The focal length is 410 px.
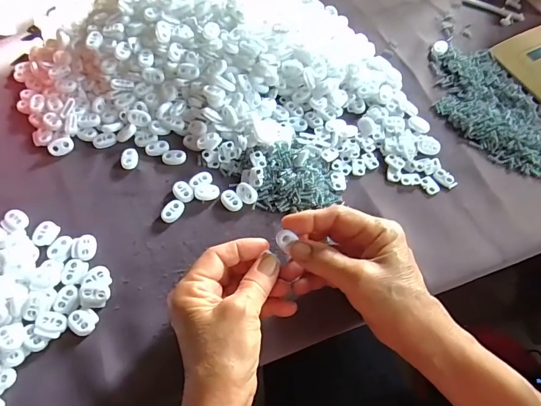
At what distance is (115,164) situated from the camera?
0.389 metres

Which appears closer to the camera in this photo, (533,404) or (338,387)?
(533,404)

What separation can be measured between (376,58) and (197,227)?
277 mm

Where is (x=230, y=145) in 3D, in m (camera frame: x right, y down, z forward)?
(-0.039, -0.055, 0.392)

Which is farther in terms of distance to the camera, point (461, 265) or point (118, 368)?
point (461, 265)

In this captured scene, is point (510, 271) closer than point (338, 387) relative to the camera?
No

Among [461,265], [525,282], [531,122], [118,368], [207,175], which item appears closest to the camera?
[118,368]

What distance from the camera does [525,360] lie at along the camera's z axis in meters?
0.795

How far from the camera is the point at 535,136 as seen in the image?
40.7cm

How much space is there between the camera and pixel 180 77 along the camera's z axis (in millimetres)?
409

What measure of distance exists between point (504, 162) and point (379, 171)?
4.95 inches

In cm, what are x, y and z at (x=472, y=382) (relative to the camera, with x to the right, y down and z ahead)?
(12.8, 11.3, 25.8)

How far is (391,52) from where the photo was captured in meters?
0.481

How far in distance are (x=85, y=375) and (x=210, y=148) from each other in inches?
8.49

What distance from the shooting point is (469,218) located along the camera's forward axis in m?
0.370

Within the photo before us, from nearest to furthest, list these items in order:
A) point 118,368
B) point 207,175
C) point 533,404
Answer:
point 533,404
point 118,368
point 207,175

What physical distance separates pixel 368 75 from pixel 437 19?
154mm

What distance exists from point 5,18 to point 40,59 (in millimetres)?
116

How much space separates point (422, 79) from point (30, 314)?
444mm

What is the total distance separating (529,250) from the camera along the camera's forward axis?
356 mm

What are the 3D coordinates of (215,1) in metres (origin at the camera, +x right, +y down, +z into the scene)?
(-0.058, -0.211, 0.428)

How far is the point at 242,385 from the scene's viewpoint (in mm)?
239

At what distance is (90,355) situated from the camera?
30.2 centimetres
